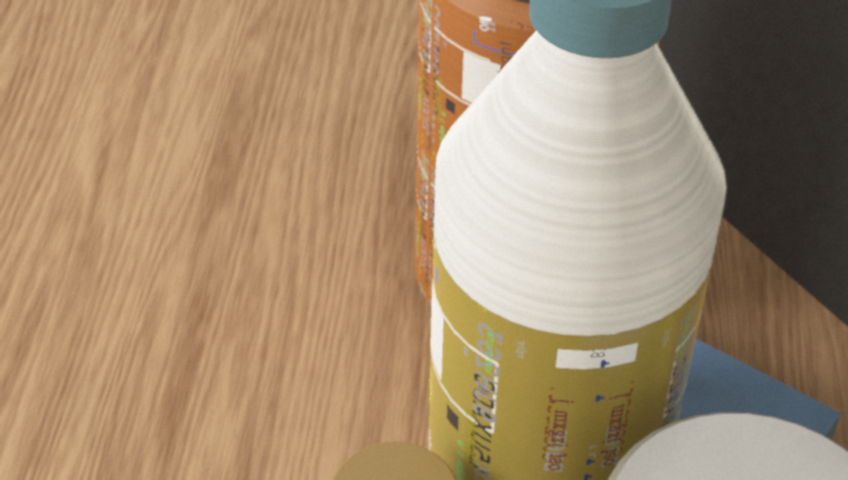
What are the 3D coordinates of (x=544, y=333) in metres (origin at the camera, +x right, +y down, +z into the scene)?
(0.028, 0.022, 0.355)

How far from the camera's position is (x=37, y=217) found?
0.545 m

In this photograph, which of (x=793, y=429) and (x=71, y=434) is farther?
(x=71, y=434)

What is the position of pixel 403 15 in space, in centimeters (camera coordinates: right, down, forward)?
(-0.8, -9.2, 63.2)

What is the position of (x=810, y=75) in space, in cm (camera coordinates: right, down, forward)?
(12.1, -5.1, 47.9)

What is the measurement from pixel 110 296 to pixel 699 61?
21.6 cm

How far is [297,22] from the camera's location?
0.627 meters

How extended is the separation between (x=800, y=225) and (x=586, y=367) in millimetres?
178

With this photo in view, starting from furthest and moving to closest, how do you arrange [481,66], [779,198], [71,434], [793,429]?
[779,198], [71,434], [481,66], [793,429]

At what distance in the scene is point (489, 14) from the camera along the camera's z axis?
0.411 metres

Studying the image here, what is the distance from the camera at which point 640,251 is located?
0.341 meters

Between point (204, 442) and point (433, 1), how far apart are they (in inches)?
6.13

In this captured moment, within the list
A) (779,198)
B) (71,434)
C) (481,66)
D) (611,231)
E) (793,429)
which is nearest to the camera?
(611,231)

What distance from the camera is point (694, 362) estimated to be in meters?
0.479

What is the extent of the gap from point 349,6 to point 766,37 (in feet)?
0.671

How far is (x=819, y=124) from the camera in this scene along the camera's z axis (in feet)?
1.591

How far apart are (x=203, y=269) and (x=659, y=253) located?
226 millimetres

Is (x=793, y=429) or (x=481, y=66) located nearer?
(x=793, y=429)

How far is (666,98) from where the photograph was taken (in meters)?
0.338

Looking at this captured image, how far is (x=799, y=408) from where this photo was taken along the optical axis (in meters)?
0.466

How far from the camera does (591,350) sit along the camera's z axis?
358mm

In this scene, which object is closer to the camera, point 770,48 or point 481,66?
point 481,66
